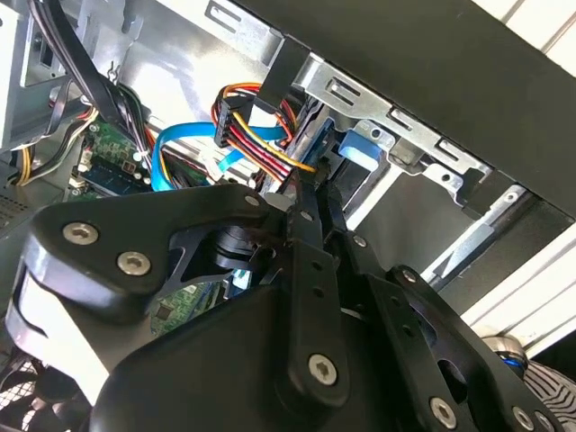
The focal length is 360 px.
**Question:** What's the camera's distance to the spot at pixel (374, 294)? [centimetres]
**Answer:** about 9.6 cm

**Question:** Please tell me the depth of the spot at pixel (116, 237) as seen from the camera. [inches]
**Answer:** about 3.0 in

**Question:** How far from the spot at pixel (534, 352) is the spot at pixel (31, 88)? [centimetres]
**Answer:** about 54.1 cm

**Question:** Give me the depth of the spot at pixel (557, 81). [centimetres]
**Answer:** about 11.3 cm

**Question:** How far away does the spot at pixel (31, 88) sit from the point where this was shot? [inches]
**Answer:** about 8.3 in

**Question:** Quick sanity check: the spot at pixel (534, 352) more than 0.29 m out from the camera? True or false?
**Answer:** true

